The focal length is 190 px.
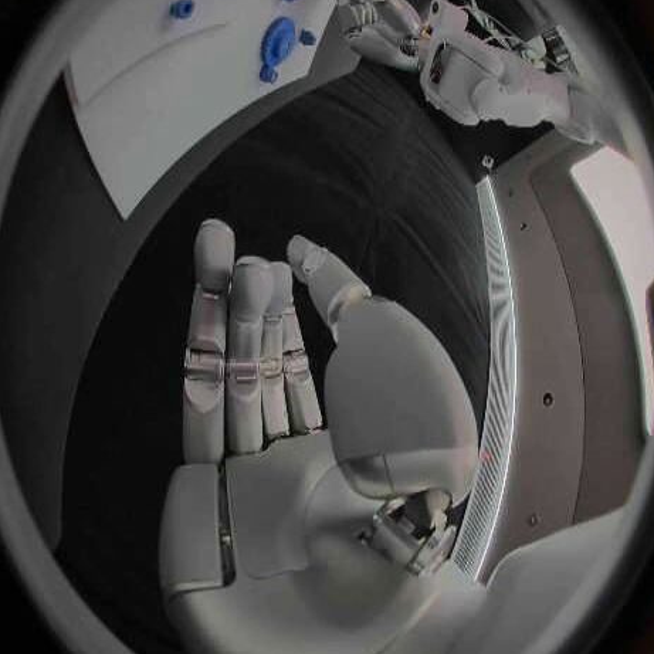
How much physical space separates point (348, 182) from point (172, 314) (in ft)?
2.875

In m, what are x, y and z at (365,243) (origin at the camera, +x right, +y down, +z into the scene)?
(0.174, -0.303, 0.822)

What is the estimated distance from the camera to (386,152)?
1.058m

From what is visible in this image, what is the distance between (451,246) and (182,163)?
157.1 cm

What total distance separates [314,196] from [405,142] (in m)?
1.144

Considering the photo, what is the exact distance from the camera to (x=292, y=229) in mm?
679

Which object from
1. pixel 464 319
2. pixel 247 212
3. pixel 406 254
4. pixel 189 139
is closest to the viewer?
pixel 189 139

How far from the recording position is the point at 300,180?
728 millimetres

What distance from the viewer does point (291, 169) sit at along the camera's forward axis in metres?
0.719

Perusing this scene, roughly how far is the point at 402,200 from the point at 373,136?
0.446m

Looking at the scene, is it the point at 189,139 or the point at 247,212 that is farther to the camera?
the point at 247,212

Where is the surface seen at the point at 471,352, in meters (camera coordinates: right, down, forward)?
(1.021, 0.149, 1.123)

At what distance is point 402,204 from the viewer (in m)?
1.006

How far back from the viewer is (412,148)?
4.114 feet

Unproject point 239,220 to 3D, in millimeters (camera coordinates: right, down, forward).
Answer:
(-312, -303, 595)

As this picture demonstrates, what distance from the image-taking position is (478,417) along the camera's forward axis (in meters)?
1.073

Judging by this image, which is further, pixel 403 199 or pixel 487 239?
pixel 487 239

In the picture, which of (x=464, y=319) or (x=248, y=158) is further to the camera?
(x=464, y=319)

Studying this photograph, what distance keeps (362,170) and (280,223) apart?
1.918 feet

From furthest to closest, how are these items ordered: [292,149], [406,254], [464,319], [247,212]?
[464,319], [406,254], [292,149], [247,212]

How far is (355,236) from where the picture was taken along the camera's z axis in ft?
2.638

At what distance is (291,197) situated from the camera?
0.698 m

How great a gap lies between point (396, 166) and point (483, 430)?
66.43 inches
